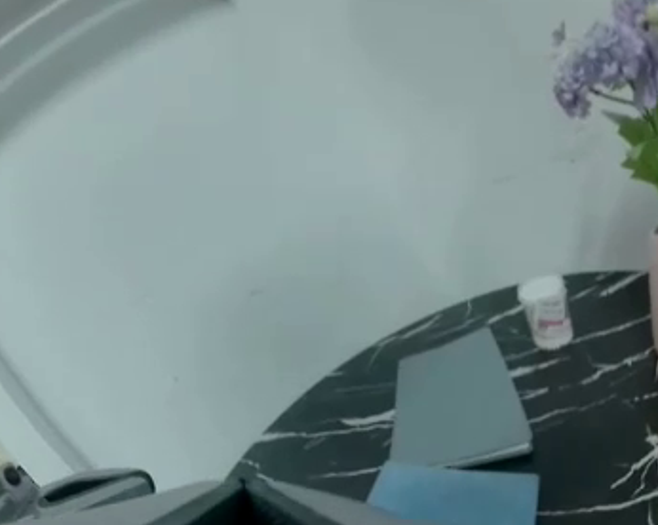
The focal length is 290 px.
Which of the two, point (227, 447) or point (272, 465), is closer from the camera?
point (272, 465)

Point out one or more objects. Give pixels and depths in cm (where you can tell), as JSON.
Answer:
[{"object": "small white jar", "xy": [546, 309]}, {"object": "grey flat case", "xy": [459, 400], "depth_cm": 32.2}]

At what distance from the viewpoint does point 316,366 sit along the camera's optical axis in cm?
59.7

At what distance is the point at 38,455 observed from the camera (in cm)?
29.0

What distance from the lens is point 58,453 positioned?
0.31 m

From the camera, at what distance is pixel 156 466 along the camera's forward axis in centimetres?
42.3

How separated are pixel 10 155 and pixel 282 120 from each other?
2.033ft

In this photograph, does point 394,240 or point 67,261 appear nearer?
point 67,261

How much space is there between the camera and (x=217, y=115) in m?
0.59

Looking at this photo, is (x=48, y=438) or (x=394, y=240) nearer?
(x=48, y=438)

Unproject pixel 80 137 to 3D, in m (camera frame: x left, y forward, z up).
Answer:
(0.496, 0.462, 0.303)

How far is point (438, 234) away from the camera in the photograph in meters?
0.67

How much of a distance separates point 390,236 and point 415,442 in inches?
19.32

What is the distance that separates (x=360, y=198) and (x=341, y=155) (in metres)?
0.11

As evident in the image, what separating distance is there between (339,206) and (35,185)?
2.188 feet

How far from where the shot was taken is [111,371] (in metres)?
0.42

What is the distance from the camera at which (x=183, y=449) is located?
454mm

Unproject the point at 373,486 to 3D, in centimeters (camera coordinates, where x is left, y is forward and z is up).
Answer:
(-6.7, 27.3, -25.0)
